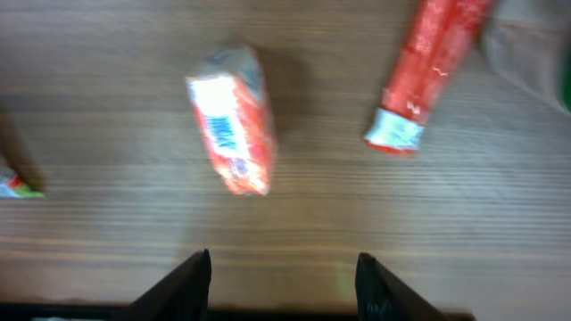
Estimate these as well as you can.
From the camera's point of view, is point (63, 108) or point (160, 267) farther away? Tell me briefly.
For point (160, 267) versus point (63, 108), the deeper object is point (160, 267).
As seen in the photo, which lies farther from the camera: point (512, 152) or point (186, 288)? Answer in a sentence.
Given point (512, 152) and point (186, 288), the farther one from the lens is point (512, 152).
Depth reading at point (252, 252)? Tell me briefly.
The estimated depth of point (252, 252) from the camera is 289mm.
In this picture, how far from the camera is point (28, 242)? Tell me briefly.
The image puts point (28, 242) at a depth of 299mm.
Let me check the distance from point (28, 242) to point (512, 152). Tell me briefly.
The distance of point (28, 242) from point (512, 152) is about 450mm.
How far off is point (127, 287) from whoever took this picture? Tell me briefly.
Looking through the camera, point (127, 287) is about 340mm away.
